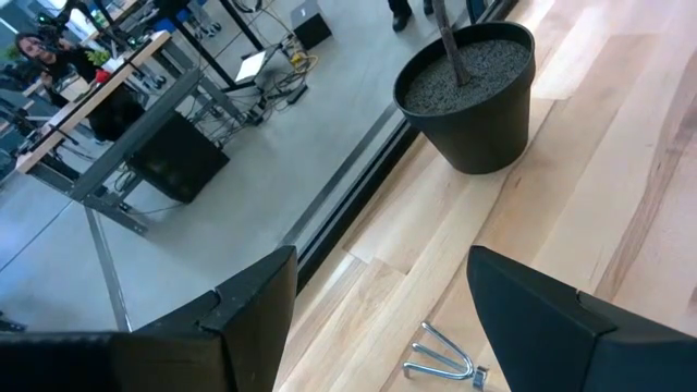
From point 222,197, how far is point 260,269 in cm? about 254 centimeters
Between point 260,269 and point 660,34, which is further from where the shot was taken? point 660,34
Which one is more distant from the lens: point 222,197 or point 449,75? point 222,197
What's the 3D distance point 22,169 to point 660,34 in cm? about 283 centimeters
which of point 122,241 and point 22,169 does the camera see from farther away point 122,241
